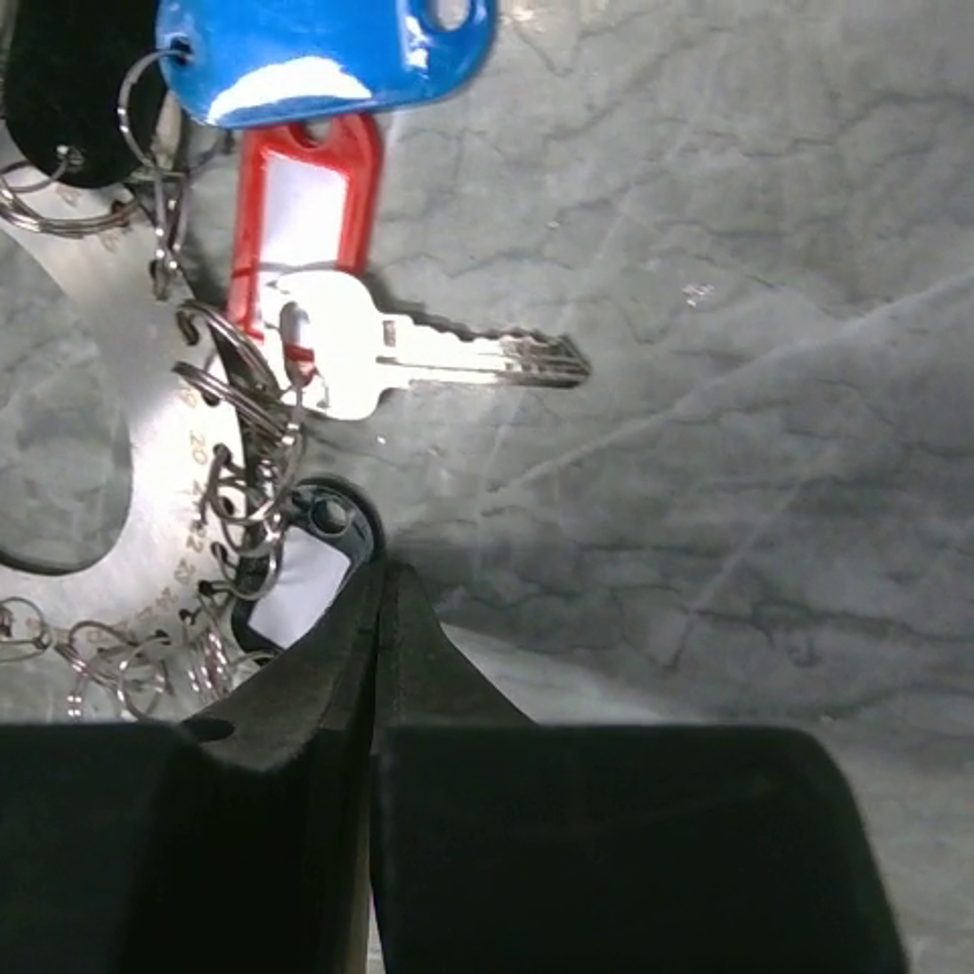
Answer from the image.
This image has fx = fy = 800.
In this image, would the blue tag at (260, 61) be right or left of the metal key blade? -> Left.
The blue tag at (260, 61) is the goal: which vertical direction on screen gets the metal key blade there? -> Up.
Horizontally in the frame, is the hand to the right or left of the red tag at (309, 191)? -> Right.
